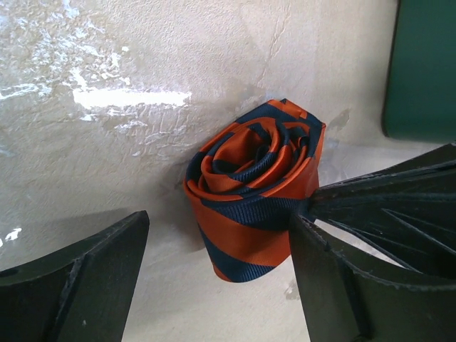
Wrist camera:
Do you know how wide the orange-and-navy diagonally striped fabric necktie is? Give it in cm.
=> about 6 centimetres
How long is the orange-and-navy diagonally striped fabric necktie, measured along its longest visible side? Give it in cm.
=> about 12 centimetres
